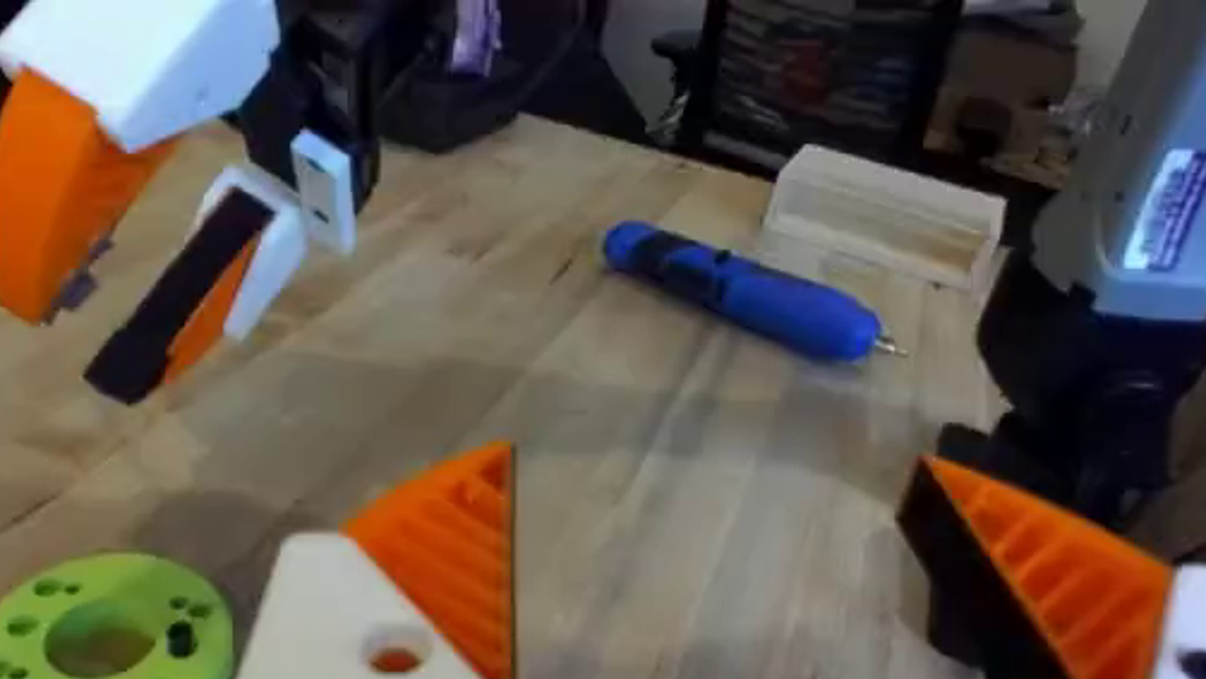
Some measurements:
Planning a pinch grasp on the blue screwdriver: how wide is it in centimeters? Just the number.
4.5
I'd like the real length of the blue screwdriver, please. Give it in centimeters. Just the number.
22.3
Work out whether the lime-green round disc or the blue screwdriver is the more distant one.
blue screwdriver
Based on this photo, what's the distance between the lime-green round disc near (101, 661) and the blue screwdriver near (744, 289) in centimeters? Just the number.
45.1
